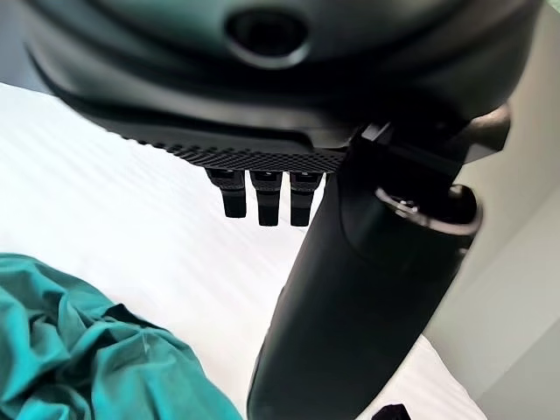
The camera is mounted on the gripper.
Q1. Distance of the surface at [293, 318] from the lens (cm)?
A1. About 7.2 centimeters.

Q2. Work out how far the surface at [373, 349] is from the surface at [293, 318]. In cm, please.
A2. About 2.2 centimeters.

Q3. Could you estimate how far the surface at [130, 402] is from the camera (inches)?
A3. About 6.6 inches.

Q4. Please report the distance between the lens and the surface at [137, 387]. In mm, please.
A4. About 174 millimeters.

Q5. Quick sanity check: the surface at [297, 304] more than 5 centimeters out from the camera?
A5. Yes.

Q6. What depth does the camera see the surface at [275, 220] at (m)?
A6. About 0.181 meters.

